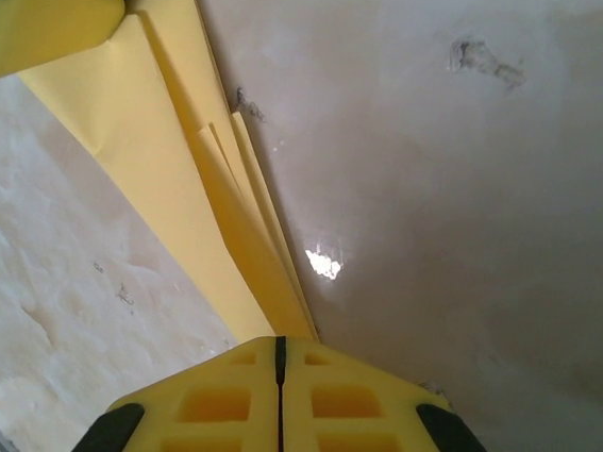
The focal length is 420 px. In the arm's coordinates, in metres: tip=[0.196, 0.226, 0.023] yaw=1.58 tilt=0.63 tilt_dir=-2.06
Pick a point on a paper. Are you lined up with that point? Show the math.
Paper: pixel (141, 98)
Going straight down, the gripper lands at: (310, 335)
Gap right in the picture ≈ -0.051 m
Gap up in the picture ≈ 0.060 m
Picture right, in the arm's axes = (cos(yaw), sin(yaw)) = (cos(1.58), sin(1.58)) = (-0.009, 1.000)
Picture up, in the arm's axes = (-sin(yaw), cos(yaw)) = (-1.000, -0.009)
Move = gap right × picture right + gap up × picture up = -0.051 × (-0.009, 1.000) + 0.060 × (-1.000, -0.009) = (-0.060, -0.052) m
Target = tip + move = (0.196, 0.226) + (-0.060, -0.052) = (0.136, 0.174) m
Length of the move = √((-0.060)² + (-0.052)²) = 0.079 m
Lined up (within 0.02 m)? 0.079 ≥ 0.02, so no
